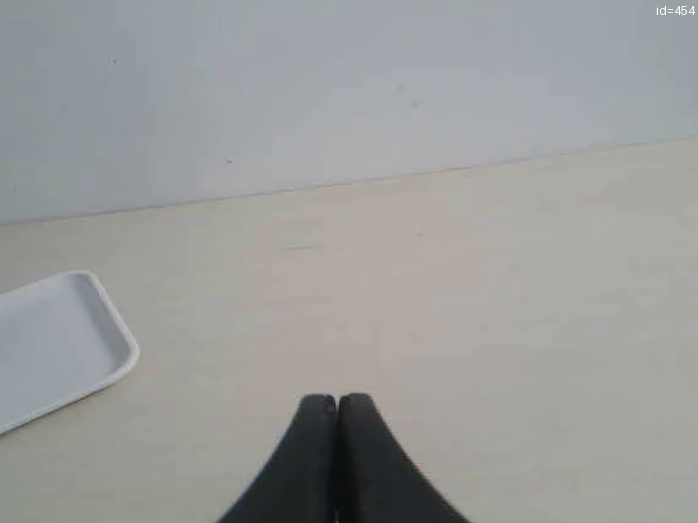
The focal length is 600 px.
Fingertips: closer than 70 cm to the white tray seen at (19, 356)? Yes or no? yes
